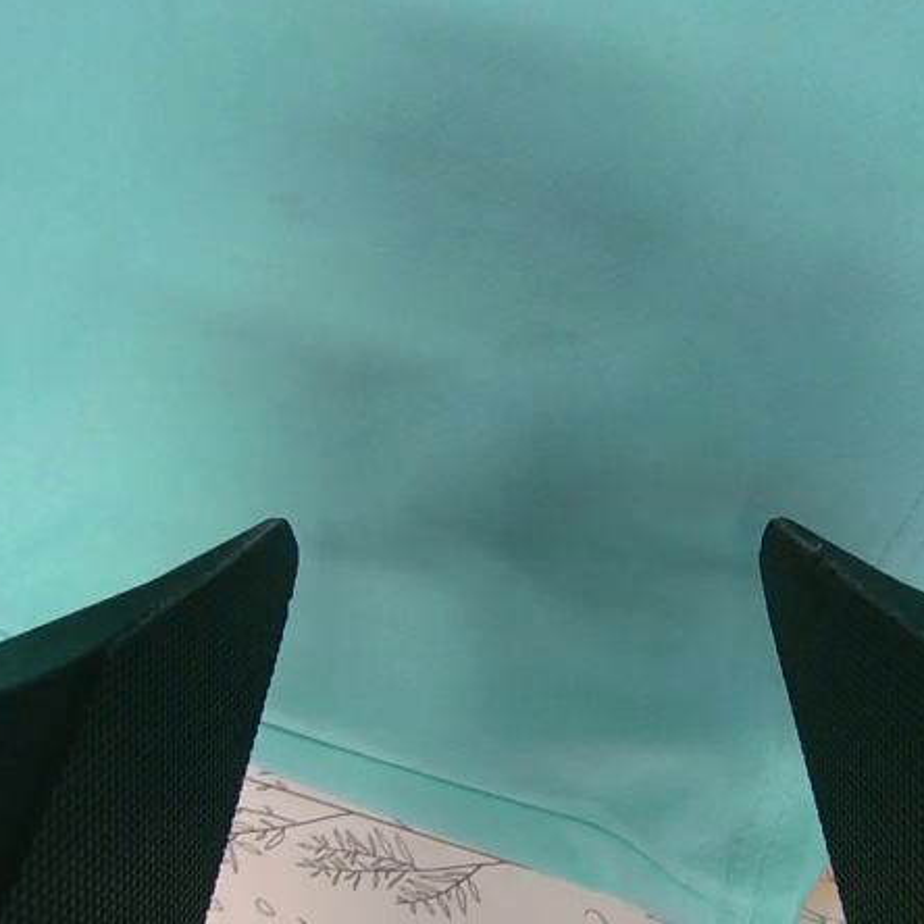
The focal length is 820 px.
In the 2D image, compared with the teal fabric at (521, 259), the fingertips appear lower.
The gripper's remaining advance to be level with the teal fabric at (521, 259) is 0.05 m.
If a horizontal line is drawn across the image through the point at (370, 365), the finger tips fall below it.
